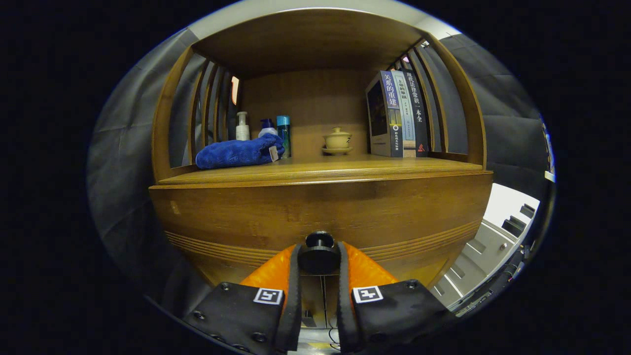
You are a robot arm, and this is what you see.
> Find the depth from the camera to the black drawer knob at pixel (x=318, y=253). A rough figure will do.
About 13 cm.
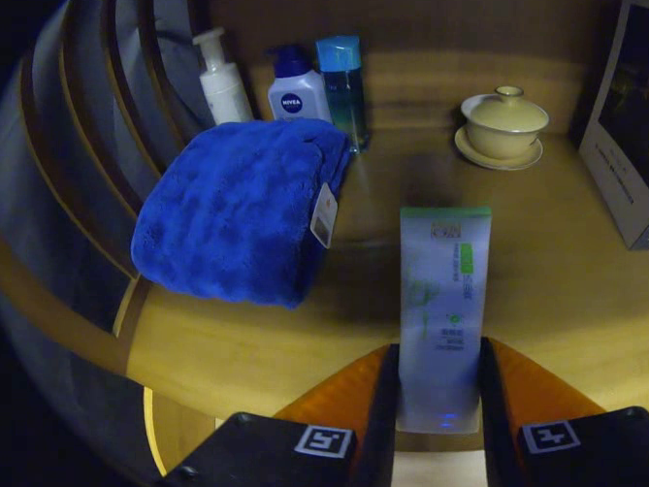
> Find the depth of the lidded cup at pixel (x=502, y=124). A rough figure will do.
About 23 cm.
